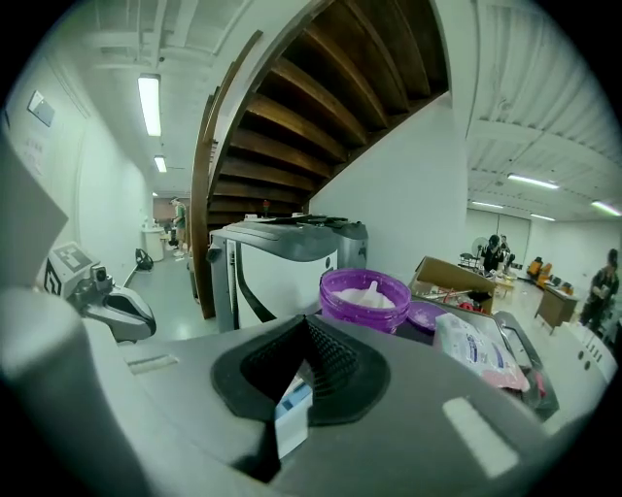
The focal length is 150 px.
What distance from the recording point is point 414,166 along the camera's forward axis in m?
1.099

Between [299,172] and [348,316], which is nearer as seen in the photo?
[348,316]

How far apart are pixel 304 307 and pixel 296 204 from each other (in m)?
1.709

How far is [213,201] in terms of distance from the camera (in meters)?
1.368

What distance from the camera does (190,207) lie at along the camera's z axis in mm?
1105

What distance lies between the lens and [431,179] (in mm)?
1036

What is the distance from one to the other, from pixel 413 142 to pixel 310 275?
154.0 cm

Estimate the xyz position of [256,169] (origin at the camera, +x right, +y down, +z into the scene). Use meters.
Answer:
(-0.489, -0.699, 1.236)

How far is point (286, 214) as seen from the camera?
6.766ft

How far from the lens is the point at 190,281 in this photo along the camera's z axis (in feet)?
6.936

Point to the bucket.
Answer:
[364, 297]

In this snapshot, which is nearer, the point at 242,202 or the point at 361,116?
the point at 361,116

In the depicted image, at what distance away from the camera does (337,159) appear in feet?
4.748

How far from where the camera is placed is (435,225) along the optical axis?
3.537 feet

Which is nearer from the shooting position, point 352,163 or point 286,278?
point 286,278

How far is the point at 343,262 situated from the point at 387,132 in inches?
53.36

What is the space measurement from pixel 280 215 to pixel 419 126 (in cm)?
190.9

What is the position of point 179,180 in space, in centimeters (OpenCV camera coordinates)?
(-397.8, -198.4, 342.8)
